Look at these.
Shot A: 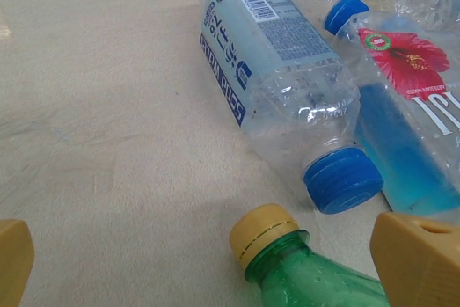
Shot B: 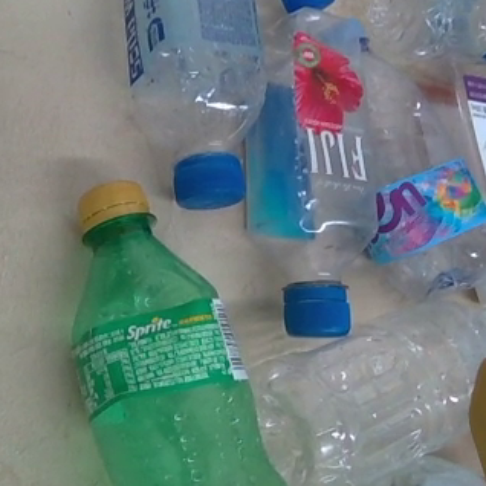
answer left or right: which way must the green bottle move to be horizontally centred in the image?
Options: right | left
right

